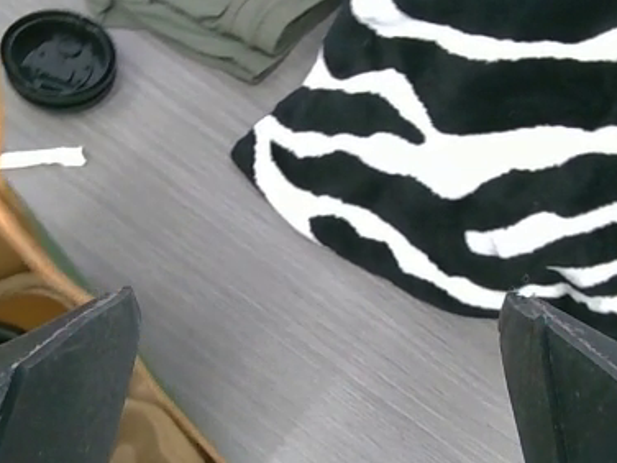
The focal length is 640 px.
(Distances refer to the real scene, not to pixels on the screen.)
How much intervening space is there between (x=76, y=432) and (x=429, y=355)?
0.421 metres

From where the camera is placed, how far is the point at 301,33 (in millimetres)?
604

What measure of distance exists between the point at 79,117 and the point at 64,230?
104 mm

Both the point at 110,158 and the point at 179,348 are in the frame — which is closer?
the point at 179,348

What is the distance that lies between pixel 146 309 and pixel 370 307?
17.5 centimetres

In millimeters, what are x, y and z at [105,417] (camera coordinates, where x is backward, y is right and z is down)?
(-131, -41, 38)

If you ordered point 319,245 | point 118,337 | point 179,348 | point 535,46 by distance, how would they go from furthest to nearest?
point 319,245 > point 179,348 > point 535,46 > point 118,337

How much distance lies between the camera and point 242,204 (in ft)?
1.769

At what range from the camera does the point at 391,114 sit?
0.466 metres

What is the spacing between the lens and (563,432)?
0.364 feet

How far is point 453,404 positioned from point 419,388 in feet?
0.097

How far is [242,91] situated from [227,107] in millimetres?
22

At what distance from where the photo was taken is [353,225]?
512 millimetres

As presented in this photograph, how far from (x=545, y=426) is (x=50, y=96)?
1.649 ft

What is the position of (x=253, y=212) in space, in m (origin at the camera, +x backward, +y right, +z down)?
(-0.538, -0.045, -0.016)

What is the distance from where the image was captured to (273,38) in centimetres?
56.6

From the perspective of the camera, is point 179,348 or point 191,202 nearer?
point 179,348

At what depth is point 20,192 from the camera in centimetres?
52.0

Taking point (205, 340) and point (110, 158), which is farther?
point (110, 158)

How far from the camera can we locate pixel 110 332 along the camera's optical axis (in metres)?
0.133

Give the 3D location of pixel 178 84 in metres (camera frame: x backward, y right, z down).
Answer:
(-0.576, -0.116, -0.131)

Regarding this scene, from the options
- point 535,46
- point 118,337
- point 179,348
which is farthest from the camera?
point 179,348

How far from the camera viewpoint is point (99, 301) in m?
0.133
